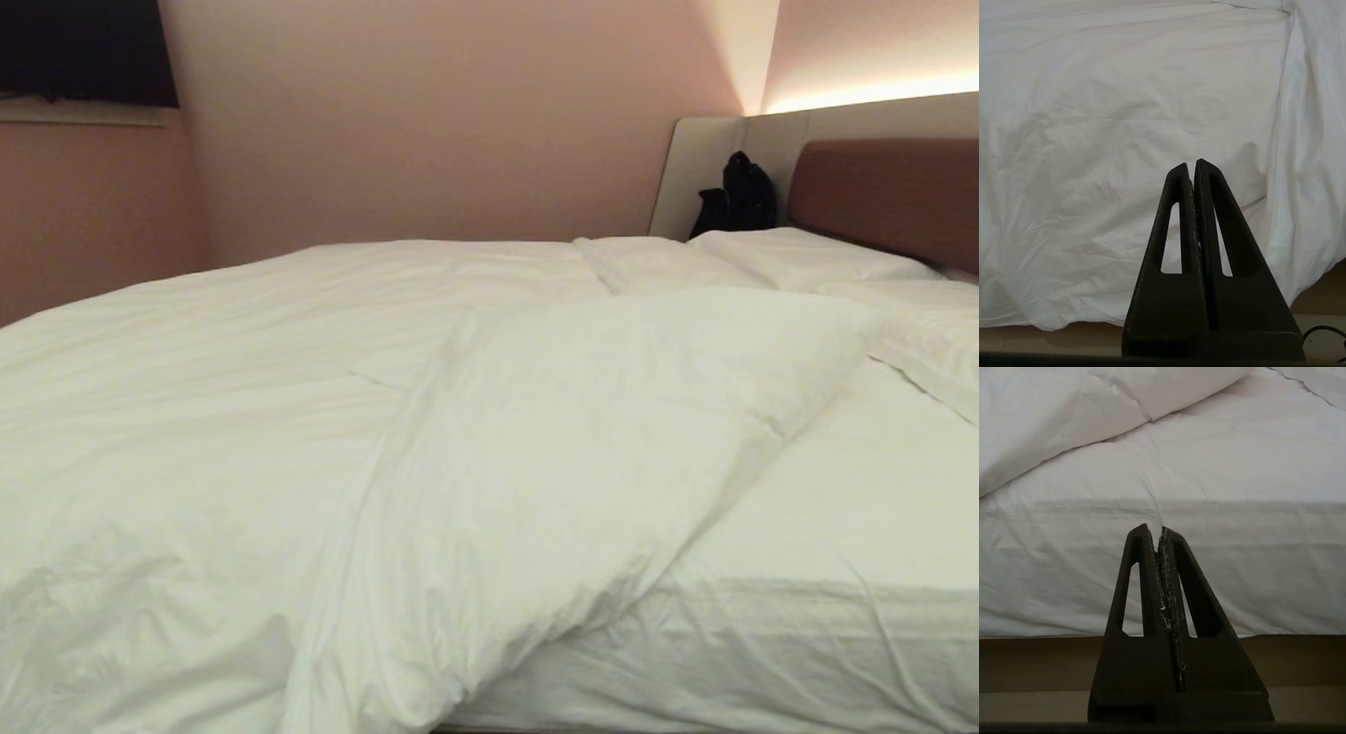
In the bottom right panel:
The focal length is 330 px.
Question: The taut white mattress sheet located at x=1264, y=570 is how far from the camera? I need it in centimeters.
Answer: About 44.6 cm

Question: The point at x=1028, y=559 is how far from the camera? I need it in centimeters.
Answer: About 42.5 cm

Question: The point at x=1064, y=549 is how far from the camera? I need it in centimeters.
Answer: About 42.0 cm

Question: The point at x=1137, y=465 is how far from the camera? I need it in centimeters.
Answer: About 44.1 cm

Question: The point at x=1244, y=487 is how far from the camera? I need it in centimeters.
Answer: About 42.0 cm

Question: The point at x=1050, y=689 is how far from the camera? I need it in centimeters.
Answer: About 69.8 cm

